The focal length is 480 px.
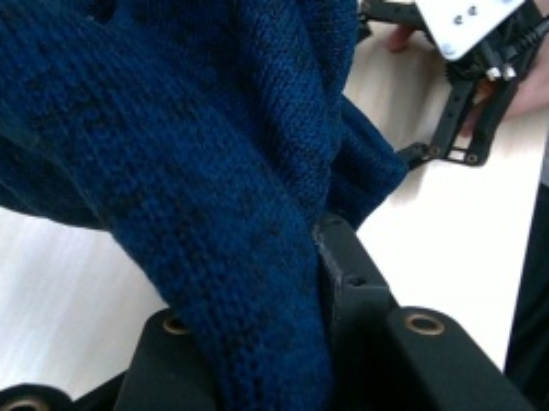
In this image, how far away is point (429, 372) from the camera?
0.06 m

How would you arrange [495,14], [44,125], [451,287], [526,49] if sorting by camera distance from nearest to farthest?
[44,125]
[495,14]
[526,49]
[451,287]

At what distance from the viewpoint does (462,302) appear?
337mm

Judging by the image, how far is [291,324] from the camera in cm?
7.4

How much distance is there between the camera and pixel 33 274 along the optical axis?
0.980ft

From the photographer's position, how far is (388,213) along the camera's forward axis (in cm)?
34.5

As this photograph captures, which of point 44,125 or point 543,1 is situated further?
point 543,1

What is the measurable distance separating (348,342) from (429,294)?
0.891ft

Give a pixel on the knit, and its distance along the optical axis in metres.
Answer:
(206,175), 0.074 metres

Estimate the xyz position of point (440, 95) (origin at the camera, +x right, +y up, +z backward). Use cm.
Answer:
(12.5, 8.3, -37.3)

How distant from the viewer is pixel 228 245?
72mm

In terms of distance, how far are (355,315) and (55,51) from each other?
65mm

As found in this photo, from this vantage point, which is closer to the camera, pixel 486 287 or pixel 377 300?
pixel 377 300

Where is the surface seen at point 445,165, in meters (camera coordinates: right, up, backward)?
(0.124, 0.029, -0.360)

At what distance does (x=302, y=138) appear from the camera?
0.09 metres

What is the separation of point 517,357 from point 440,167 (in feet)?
0.66

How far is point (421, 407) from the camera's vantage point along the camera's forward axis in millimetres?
61
